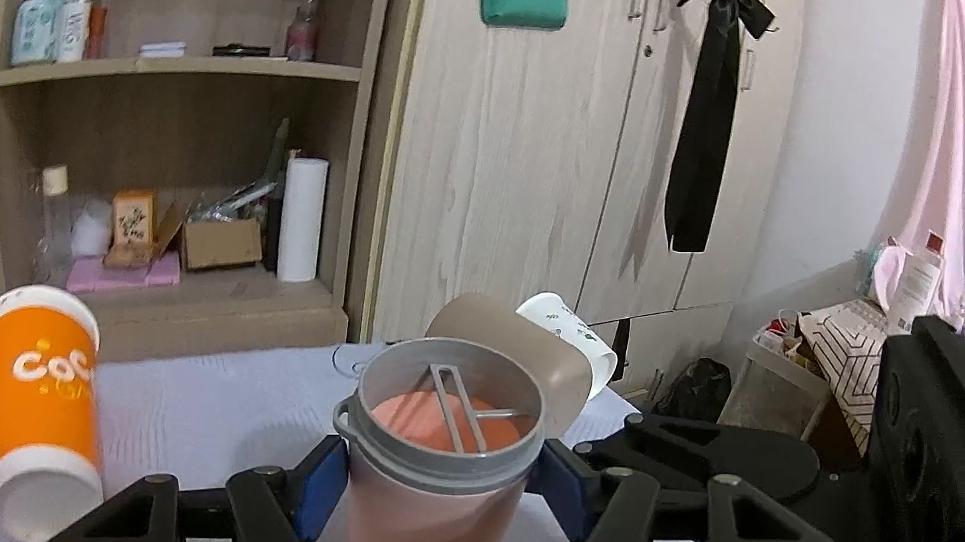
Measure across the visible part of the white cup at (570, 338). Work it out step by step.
Physical size ≈ 9.4 cm
Edge pixels: (535, 296), (607, 382)
Size in pixels = √((607 − 535)² + (382 − 296)²) = 112 px
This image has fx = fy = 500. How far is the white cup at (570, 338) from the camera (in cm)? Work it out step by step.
Distance = focal length × physical size ÷ size in pixels = 500 × 9.4 ÷ 112 = 42.0 cm
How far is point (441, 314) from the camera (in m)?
0.35
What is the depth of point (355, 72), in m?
0.55
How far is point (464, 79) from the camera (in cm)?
55.5
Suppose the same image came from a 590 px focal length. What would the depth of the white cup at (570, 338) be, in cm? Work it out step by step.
Distance = focal length × physical size ÷ size in pixels = 590 × 9.4 ÷ 112 = 49.5 cm
